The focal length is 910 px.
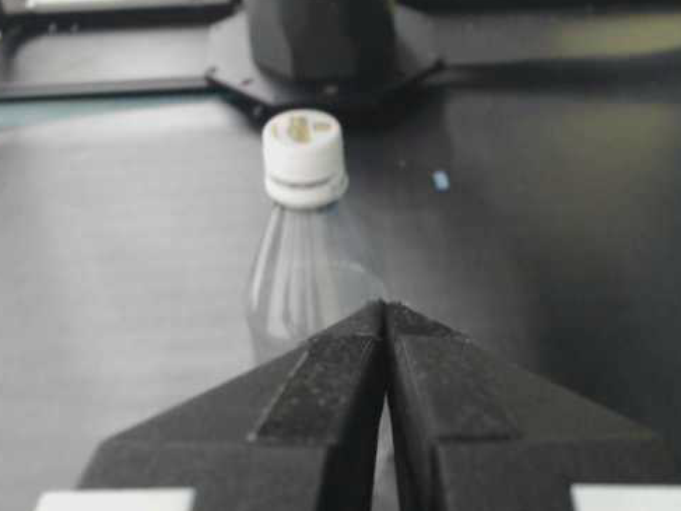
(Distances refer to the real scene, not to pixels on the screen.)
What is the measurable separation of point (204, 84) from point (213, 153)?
110mm

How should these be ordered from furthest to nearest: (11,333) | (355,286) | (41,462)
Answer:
(11,333), (41,462), (355,286)

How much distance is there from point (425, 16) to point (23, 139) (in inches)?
16.19

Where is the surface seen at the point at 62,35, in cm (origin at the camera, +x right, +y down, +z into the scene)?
(-28.2, -22.3, 94.6)

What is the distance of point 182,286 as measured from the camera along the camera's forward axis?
614 millimetres

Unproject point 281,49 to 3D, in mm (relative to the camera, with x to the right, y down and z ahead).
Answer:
(-50, -176, 791)

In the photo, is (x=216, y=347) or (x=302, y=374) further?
(x=216, y=347)

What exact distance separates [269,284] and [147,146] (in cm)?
39.9

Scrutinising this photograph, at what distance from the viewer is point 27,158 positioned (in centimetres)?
76.0

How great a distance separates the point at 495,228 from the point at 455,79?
0.229 m

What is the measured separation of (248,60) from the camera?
2.748 ft

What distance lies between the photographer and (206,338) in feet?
1.875

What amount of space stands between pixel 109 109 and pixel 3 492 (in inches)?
16.35

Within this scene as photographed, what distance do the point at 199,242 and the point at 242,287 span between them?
0.064m

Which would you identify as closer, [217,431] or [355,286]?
[217,431]

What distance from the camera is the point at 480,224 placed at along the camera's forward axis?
64.5 centimetres

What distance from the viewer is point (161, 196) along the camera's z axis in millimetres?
701

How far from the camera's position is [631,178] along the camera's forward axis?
678 mm

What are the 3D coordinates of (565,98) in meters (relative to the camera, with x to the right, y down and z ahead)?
(0.193, -0.134, 0.780)

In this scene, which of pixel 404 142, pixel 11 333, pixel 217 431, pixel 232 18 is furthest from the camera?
pixel 232 18

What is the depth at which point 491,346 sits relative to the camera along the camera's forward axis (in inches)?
21.52

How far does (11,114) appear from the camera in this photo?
82.1cm

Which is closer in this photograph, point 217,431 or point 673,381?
point 217,431
